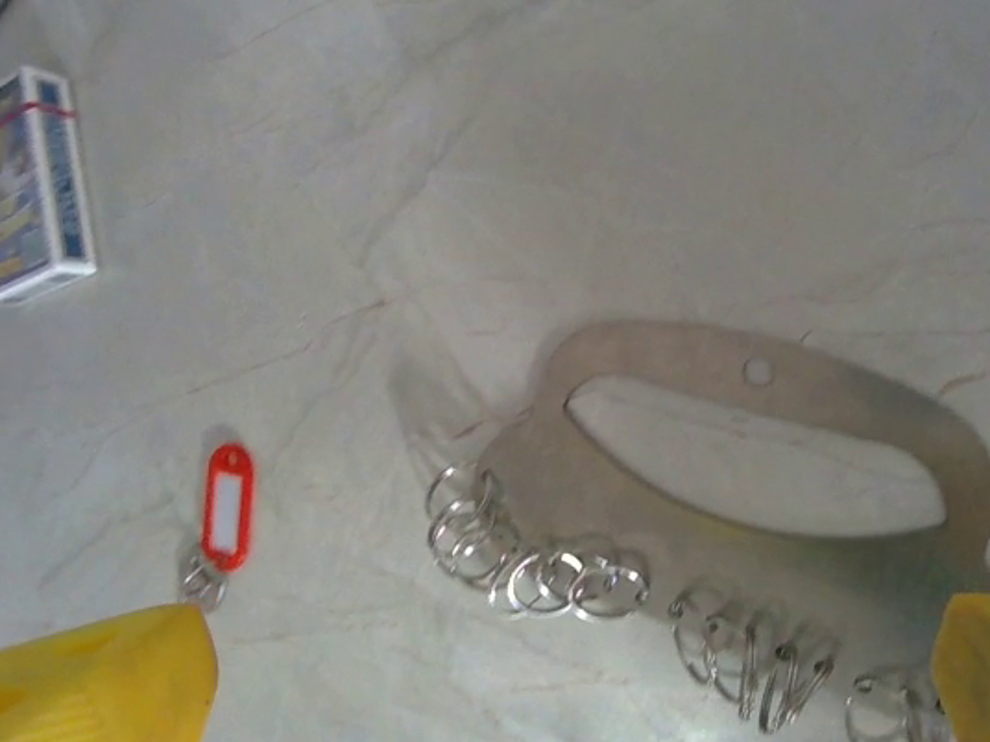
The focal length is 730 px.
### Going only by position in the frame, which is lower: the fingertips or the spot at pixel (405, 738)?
In the frame, the spot at pixel (405, 738) appears lower than the fingertips.

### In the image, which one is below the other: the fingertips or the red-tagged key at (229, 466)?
The fingertips appear below the red-tagged key at (229, 466) in the image.

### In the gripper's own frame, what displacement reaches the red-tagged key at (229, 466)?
Shift 12.9 centimetres left, 8.3 centimetres down and 16.3 centimetres forward.

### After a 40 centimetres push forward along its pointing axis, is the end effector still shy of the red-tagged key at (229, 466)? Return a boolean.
false

